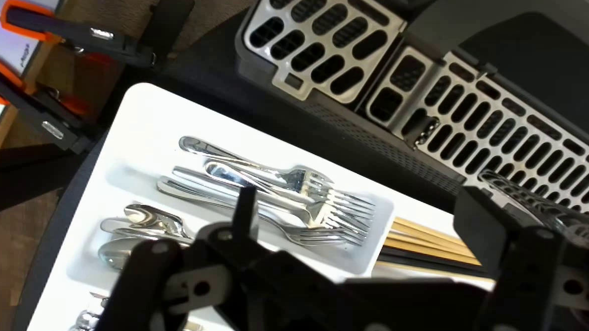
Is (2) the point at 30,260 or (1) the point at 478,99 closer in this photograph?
(1) the point at 478,99

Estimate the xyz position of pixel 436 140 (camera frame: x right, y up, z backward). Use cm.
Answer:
(10.5, 1.8, -26.9)

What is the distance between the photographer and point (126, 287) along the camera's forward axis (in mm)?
91

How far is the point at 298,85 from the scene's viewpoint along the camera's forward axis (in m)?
0.249

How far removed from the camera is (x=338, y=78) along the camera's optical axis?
0.829ft

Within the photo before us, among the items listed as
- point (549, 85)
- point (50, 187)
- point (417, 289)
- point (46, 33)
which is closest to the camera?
point (417, 289)

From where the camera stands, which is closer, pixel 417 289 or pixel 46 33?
pixel 417 289

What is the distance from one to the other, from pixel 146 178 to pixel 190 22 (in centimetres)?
84.7

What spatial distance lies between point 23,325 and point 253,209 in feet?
1.121

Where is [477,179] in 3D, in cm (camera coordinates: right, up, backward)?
(13.8, -1.0, -27.8)

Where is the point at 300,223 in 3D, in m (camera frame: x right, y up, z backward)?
(0.006, -0.063, -0.390)

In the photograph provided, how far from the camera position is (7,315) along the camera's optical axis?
1.082m

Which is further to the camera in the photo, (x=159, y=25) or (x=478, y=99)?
(x=159, y=25)

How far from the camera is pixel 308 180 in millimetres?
385

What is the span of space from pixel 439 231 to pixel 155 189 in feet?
1.036

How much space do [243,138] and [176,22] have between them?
842 millimetres

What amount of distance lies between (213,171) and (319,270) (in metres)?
0.148

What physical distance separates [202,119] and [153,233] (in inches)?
4.91

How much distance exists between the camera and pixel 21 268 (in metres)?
1.077

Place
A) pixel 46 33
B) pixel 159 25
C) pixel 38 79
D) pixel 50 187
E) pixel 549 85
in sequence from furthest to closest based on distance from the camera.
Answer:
pixel 159 25
pixel 50 187
pixel 38 79
pixel 46 33
pixel 549 85

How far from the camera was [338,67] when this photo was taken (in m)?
0.249

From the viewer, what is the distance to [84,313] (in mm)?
362

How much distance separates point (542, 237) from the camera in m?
0.113
